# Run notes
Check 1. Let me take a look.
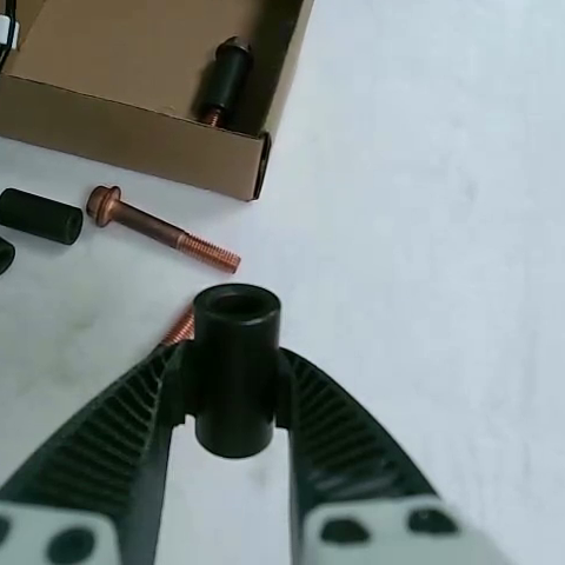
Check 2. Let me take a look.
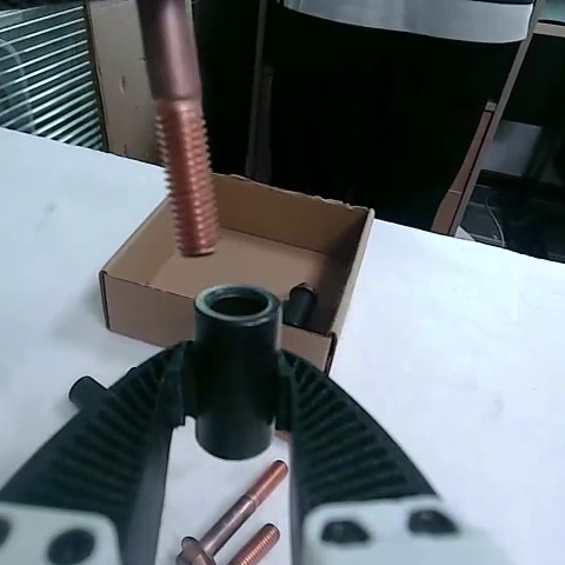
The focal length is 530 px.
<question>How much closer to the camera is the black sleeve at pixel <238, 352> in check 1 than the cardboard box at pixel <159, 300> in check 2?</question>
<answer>20.7 cm</answer>
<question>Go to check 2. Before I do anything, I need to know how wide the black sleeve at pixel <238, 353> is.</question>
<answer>2.3 cm</answer>
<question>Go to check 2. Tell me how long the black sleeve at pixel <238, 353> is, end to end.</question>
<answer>4.5 cm</answer>
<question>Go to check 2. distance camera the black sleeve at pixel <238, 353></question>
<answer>12.4 cm</answer>
